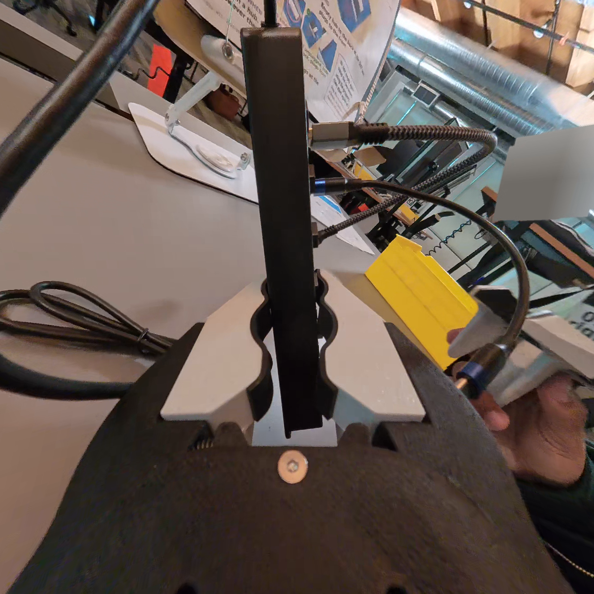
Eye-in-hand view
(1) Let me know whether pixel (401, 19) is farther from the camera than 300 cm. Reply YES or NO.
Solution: YES
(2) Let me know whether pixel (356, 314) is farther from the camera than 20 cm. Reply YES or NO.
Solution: NO
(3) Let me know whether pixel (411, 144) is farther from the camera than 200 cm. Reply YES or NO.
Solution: YES
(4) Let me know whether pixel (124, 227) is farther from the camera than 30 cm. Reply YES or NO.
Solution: NO
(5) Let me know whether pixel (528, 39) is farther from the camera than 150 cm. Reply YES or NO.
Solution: YES
